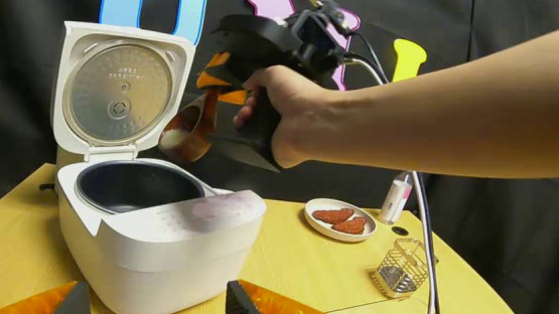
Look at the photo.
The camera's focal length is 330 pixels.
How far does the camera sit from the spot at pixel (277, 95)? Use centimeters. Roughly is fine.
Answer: 26
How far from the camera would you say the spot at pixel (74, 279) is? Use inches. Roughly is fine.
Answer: 14
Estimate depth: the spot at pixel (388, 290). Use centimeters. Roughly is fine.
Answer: 55
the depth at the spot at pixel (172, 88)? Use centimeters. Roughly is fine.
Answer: 53
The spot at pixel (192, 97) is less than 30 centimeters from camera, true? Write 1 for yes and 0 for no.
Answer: 0
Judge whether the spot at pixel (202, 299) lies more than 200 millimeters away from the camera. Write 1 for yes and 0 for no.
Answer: 1
